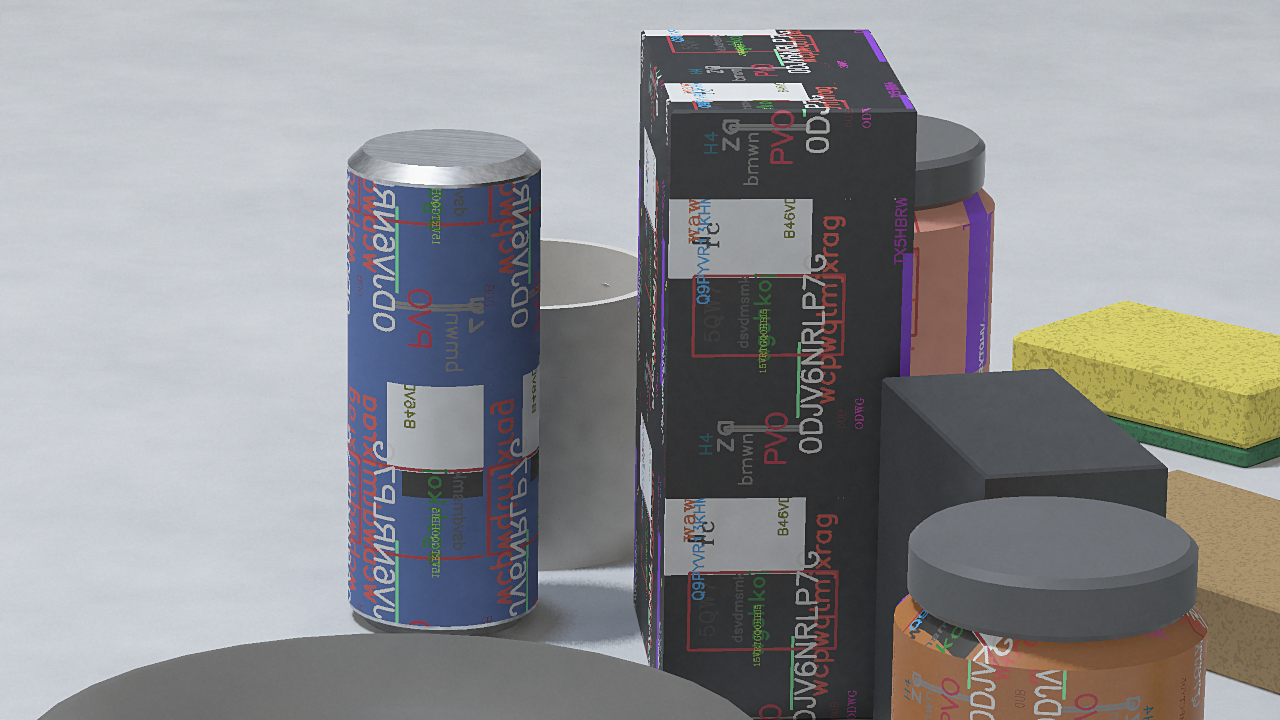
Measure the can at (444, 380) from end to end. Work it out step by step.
Actual size ≈ 13.9 cm
Edge pixels: (444, 129), (444, 633)
Apparent size = 633 - 129 = 504 px
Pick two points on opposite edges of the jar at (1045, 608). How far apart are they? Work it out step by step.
Actual size ≈ 6.9 cm
Edge pixels: (896, 608), (1197, 608)
Apparent size = 1197 - 896 = 301 px
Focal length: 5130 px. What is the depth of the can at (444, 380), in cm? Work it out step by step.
Depth = focal length · actual size / apparent size = 5130 · 13.9 / 504 = 141.5 cm
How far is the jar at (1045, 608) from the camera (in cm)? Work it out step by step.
Depth = focal length · actual size / apparent size = 5130 · 6.9 / 301 = 117.6 cm
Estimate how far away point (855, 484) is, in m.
1.34
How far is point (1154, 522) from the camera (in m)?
1.18
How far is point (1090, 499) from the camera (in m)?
1.20
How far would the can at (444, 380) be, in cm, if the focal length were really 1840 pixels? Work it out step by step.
Depth = focal length · actual size / apparent size = 1840 · 13.9 / 504 = 50.7 cm
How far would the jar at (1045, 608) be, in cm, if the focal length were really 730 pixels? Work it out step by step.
Depth = focal length · actual size / apparent size = 730 · 6.9 / 301 = 16.7 cm
